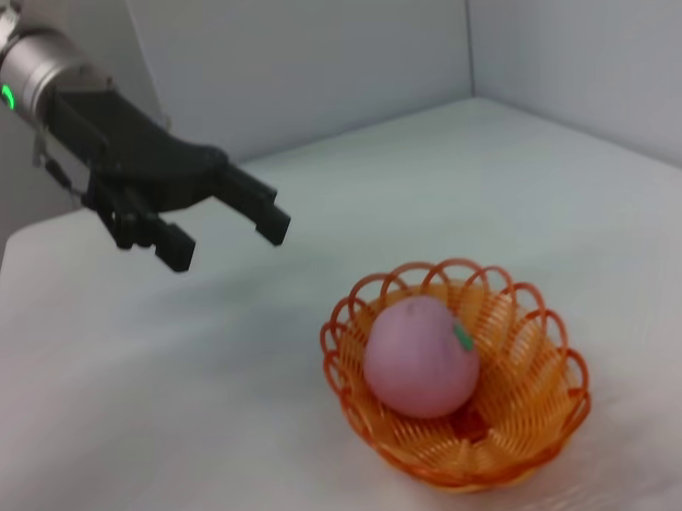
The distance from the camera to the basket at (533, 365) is 35.5 centimetres.
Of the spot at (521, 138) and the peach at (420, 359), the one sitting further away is the spot at (521, 138).
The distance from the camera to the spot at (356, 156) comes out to 76.1 centimetres.
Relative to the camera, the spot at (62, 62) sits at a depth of 42.6 centimetres.
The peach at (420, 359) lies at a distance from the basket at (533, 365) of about 6.7 centimetres.
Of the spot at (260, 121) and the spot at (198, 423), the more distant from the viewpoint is the spot at (260, 121).
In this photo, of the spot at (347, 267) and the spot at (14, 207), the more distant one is the spot at (14, 207).
